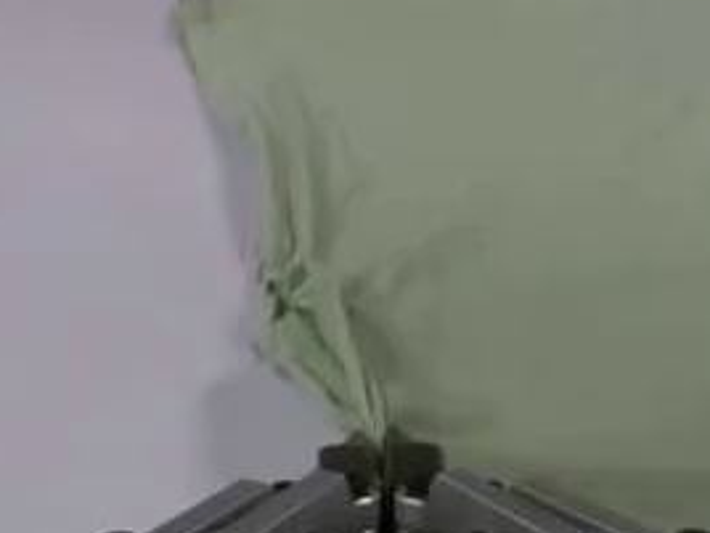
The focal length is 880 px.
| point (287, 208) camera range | 40.3 centimetres. |
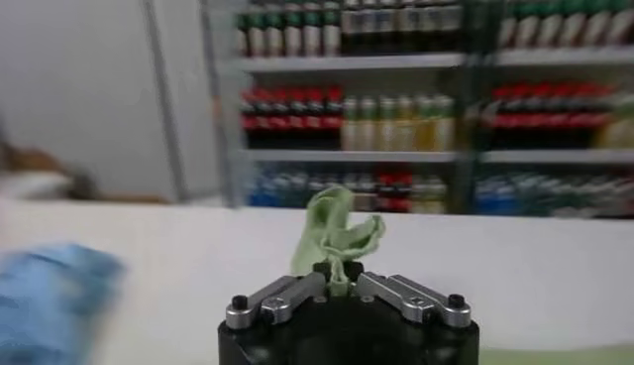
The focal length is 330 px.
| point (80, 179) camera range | 233.6 centimetres. |
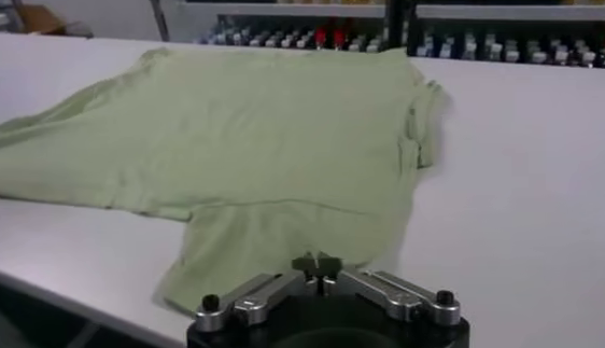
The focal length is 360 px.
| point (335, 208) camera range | 35.7 centimetres. |
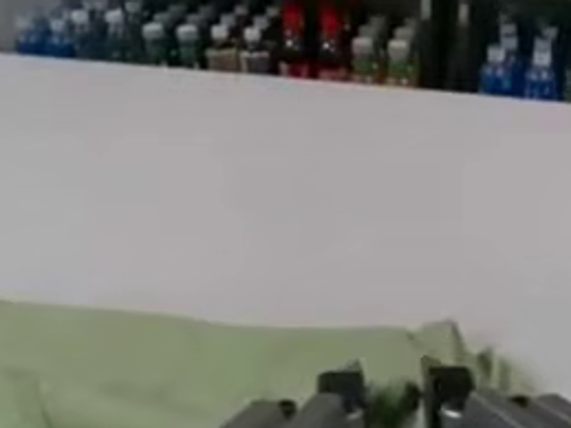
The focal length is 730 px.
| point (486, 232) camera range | 45.4 centimetres. |
